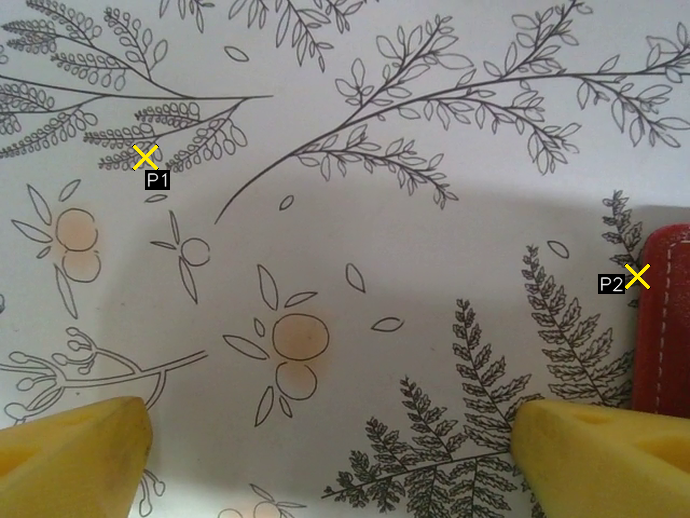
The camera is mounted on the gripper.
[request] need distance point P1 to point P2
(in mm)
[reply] approx. 109 mm
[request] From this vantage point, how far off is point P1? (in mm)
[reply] approx. 94 mm
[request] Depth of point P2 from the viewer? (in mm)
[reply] approx. 86 mm
